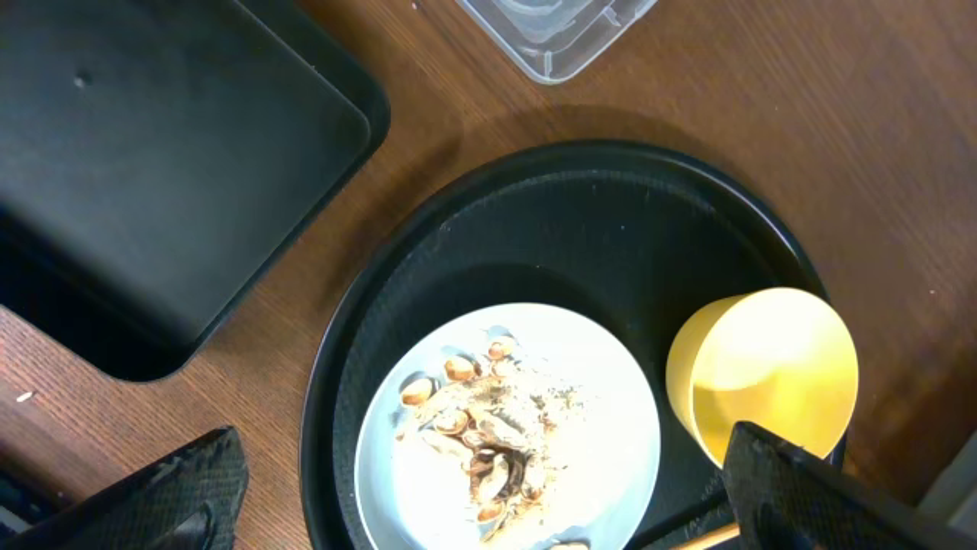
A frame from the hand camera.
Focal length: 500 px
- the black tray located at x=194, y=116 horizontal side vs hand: left
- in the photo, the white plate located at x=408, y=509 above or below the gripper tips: below
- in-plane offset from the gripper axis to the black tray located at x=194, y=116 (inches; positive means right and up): [-6.1, 1.3]
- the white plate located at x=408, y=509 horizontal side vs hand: left
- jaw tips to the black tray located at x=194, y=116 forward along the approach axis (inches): 7.9
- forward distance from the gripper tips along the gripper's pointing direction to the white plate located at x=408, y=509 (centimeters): 13.3
